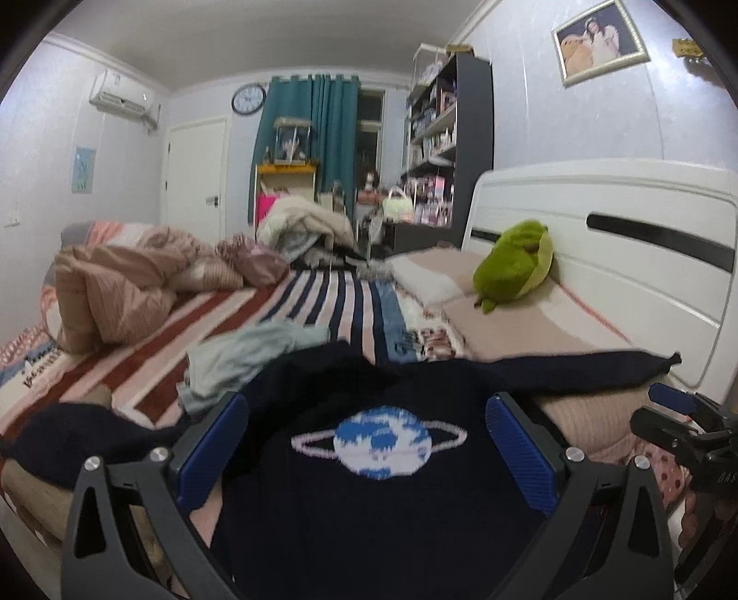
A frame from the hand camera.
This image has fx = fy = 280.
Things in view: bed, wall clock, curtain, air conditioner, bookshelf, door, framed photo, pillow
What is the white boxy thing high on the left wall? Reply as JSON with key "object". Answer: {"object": "air conditioner"}
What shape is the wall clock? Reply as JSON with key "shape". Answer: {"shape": "round"}
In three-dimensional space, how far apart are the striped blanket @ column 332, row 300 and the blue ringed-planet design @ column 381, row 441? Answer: 70.6 centimetres
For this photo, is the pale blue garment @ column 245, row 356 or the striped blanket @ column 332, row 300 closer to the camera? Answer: The pale blue garment
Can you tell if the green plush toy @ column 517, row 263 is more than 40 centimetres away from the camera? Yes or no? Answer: Yes
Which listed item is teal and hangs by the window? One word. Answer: Curtain
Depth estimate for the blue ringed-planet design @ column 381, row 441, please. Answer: 38.3 centimetres
